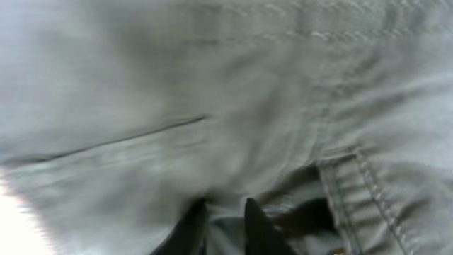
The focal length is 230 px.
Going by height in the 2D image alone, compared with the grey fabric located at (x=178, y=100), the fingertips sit lower.
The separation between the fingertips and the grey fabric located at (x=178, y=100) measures 48 mm.
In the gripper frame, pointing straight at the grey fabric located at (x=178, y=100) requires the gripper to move up.
